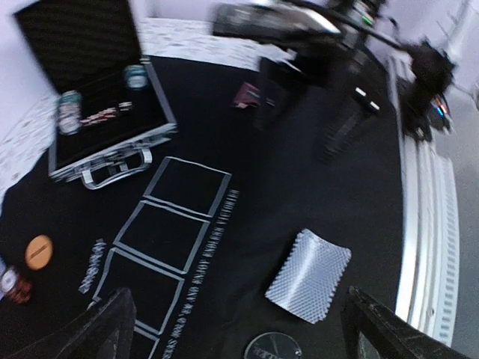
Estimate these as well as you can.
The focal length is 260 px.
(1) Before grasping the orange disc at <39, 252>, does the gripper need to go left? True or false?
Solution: True.
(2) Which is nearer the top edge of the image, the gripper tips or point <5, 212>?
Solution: Point <5, 212> is nearer the top of the image than the gripper tips.
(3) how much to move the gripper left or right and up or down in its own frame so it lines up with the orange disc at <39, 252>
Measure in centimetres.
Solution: Move 27.8 centimetres left and 12.6 centimetres down.
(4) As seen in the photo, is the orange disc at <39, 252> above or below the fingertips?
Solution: In the photo, the orange disc at <39, 252> is above the fingertips.
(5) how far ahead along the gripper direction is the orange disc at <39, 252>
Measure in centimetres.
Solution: About 13.7 centimetres along the axis.
